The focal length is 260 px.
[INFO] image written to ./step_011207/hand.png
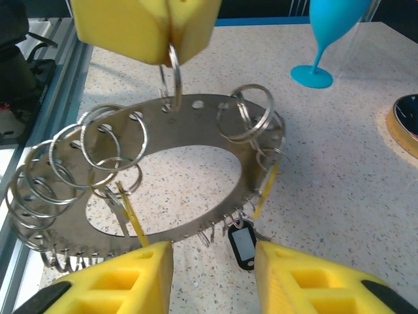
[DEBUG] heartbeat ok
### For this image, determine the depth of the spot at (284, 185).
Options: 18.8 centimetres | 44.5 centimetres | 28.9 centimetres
28.9 centimetres

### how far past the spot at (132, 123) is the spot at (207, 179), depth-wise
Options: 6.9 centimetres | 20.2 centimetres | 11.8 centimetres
20.2 centimetres

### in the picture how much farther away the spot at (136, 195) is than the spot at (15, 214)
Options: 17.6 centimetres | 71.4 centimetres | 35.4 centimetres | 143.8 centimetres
17.6 centimetres

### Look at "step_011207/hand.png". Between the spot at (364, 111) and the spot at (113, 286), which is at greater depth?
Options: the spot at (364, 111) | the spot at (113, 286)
the spot at (364, 111)

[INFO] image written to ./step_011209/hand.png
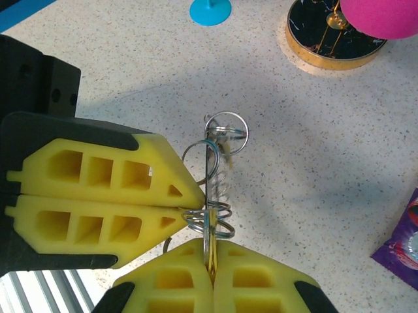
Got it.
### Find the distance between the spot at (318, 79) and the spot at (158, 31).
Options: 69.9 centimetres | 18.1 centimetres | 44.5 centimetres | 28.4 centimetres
28.4 centimetres

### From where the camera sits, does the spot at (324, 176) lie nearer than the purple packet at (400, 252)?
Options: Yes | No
No

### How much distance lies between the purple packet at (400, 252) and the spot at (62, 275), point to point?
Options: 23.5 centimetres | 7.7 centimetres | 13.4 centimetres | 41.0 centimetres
41.0 centimetres

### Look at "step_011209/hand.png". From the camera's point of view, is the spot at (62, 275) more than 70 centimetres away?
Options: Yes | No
No

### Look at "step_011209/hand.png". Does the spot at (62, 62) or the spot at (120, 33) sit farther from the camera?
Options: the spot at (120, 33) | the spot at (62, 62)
the spot at (120, 33)

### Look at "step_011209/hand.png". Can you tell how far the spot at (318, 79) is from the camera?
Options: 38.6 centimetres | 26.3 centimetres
38.6 centimetres

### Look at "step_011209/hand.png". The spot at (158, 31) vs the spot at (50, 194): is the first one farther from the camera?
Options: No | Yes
Yes

